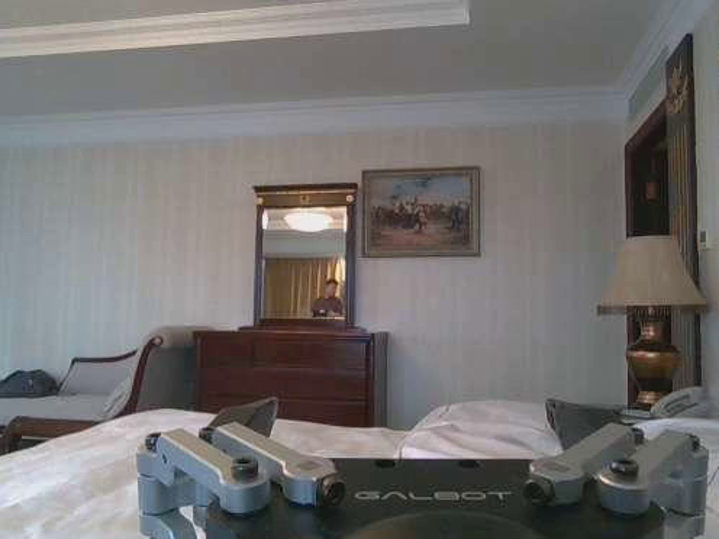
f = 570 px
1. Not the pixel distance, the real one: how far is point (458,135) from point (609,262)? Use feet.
About 4.1 ft apart.
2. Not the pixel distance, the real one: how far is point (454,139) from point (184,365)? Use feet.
About 7.3 ft apart.
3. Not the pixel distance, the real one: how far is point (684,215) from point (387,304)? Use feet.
About 6.1 ft apart.
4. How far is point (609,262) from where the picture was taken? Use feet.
Its depth is about 11.3 ft.
